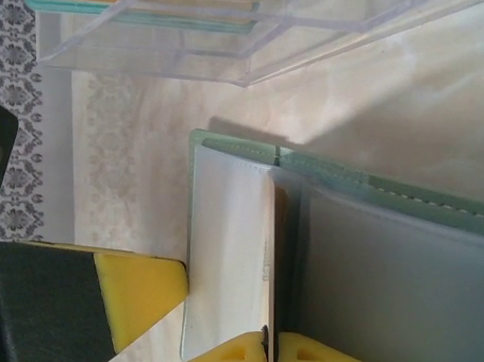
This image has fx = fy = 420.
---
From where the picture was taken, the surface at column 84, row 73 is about 49.0 centimetres away.
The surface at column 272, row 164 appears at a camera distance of 13.2 centimetres.
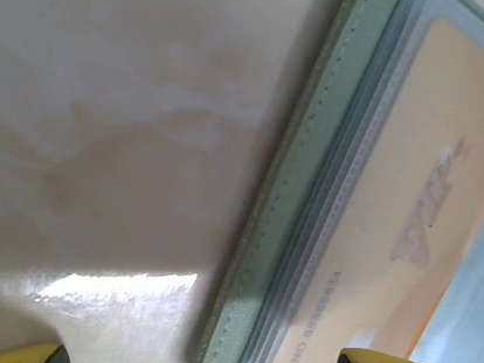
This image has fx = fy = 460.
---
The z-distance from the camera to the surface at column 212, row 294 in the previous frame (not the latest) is 17.0 centimetres.
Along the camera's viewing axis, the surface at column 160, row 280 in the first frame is 17.2 centimetres out.
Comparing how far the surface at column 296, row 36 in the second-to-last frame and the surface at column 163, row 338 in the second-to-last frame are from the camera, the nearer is the surface at column 296, row 36 in the second-to-last frame.
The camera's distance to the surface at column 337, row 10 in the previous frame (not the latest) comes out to 10.7 centimetres.
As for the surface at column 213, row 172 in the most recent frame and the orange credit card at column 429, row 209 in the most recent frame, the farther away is the orange credit card at column 429, row 209 in the most recent frame.
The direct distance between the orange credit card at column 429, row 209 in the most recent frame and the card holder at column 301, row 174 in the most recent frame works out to 4.0 centimetres.
